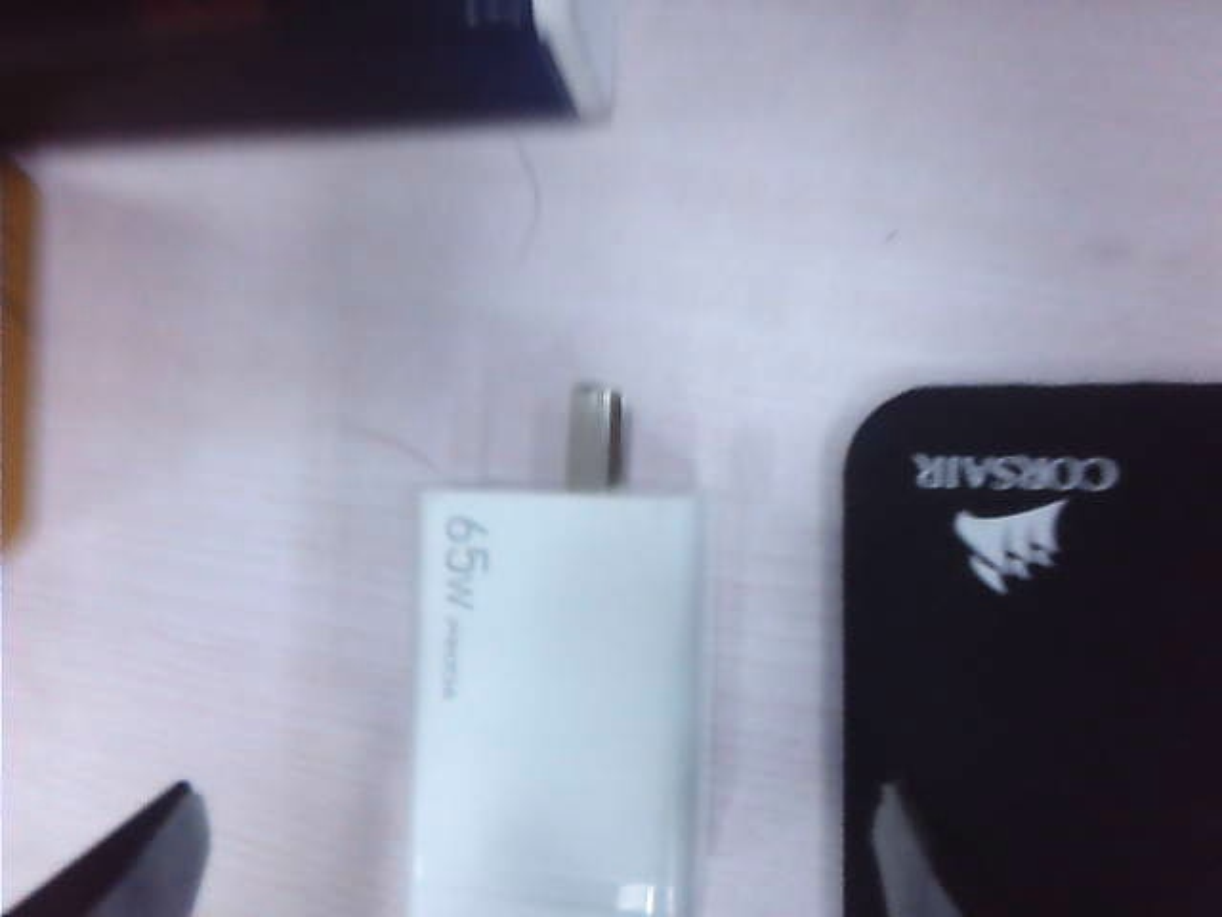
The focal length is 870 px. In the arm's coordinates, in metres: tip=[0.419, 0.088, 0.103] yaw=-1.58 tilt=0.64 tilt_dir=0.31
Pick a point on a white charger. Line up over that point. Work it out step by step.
White charger: at (558, 660)
Spot straight below the gripper: (622, 712)
Offset right in the image ~ -0.010 m
Offset up in the image ~ 0.008 m
Image right, in the arm's axes = (cos(yaw), sin(yaw)) = (cos(-1.58), sin(-1.58)) = (-0.009, -1.000)
Image up, in the arm's axes = (-sin(yaw), cos(yaw)) = (1.000, -0.009)
Move = offset right * image right + offset up * image up = -0.010 * (-0.009, -1.000) + 0.008 * (1.000, -0.009) = (0.008, 0.010) m
Target = tip + move = (0.419, 0.088) + (0.008, 0.010) = (0.427, 0.098) m
Length of the move = sqrt(0.008**2 + 0.010**2) = 0.013 m
Lined up to begin with (within 0.02 m)? 0.013 < 0.02, so yes
